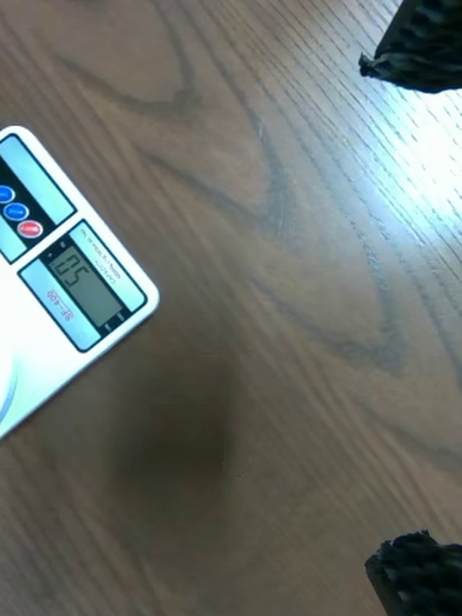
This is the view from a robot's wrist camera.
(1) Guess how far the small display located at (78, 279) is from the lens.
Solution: It's 30.5 cm away.
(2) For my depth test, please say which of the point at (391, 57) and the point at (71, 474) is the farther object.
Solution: The point at (71, 474) is further away.
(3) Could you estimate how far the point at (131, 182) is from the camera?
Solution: 31.7 cm.
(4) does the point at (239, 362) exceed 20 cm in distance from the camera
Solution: yes
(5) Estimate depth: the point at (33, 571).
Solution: Estimated at 33.7 cm.
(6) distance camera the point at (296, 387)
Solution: 31.2 cm.
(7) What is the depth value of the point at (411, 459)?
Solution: Somewhere near 30.7 cm.
